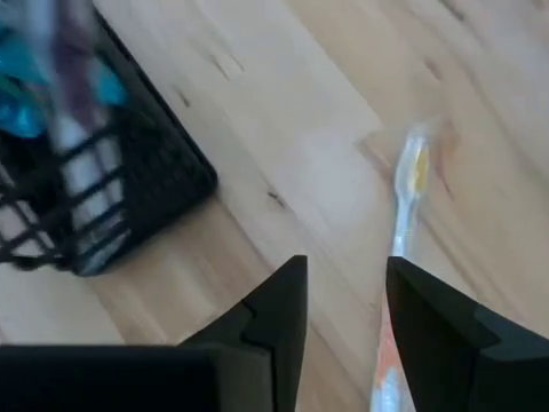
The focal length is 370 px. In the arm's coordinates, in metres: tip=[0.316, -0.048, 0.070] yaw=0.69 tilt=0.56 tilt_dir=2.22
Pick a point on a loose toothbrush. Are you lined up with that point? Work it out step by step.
Loose toothbrush: pixel (411, 197)
Spot straight below the gripper: (328, 275)
Offset right in the image ≈ 0.045 m
Offset up in the image ≈ 0.042 m
Image right, in the arm's axes = (cos(yaw), sin(yaw)) = (cos(0.69), sin(0.69)) = (0.771, 0.637)
Image up, in the arm's axes = (-sin(yaw), cos(yaw)) = (-0.637, 0.771)
Move = offset right × image right + offset up × image up = 0.045 × (0.771, 0.637) + 0.042 × (-0.637, 0.771) = (0.008, 0.061) m
Target = tip + move = (0.316, -0.048) + (0.008, 0.061) = (0.324, 0.013) m
Distance to move = √(0.008² + 0.061²) = 0.062 m
Lined up (within 0.02 m)? 0.062 ≥ 0.02, so no
